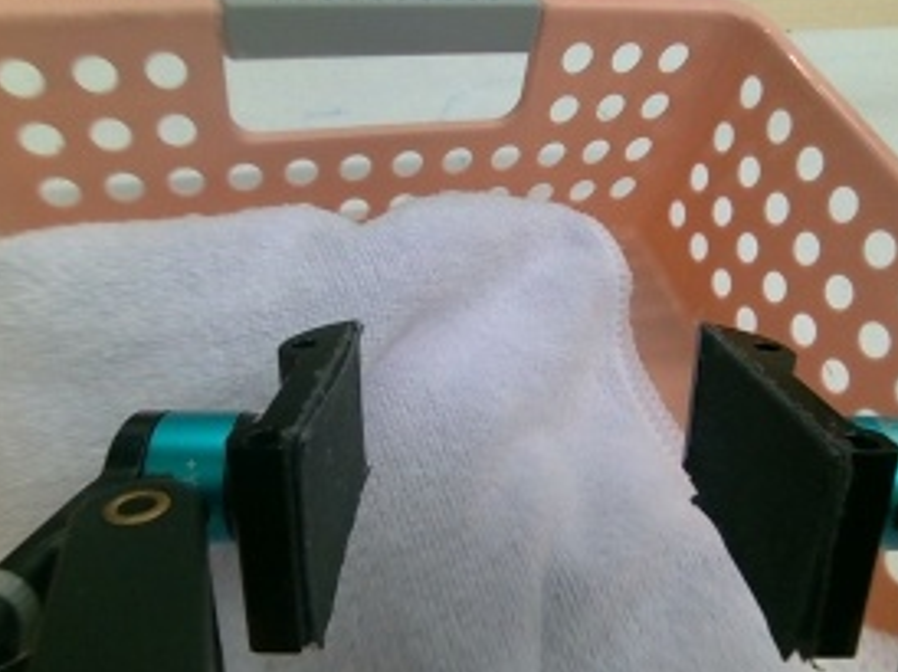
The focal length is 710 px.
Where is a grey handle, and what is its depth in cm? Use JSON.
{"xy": [283, 21], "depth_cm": 16.4}
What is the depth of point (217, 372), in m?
0.154
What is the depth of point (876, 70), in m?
0.363
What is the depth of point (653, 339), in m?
0.231
